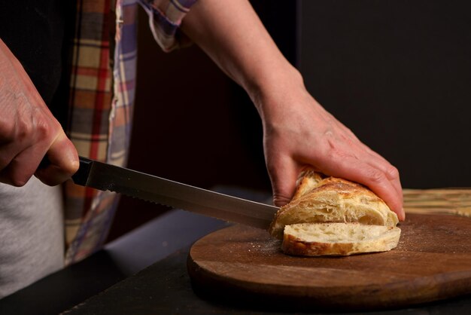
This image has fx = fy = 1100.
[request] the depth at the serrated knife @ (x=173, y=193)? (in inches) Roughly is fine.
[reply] Roughly 46 in.
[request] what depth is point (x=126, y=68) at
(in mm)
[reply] Roughly 1445 mm.
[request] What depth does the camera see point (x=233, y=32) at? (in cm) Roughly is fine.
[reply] Roughly 133 cm.
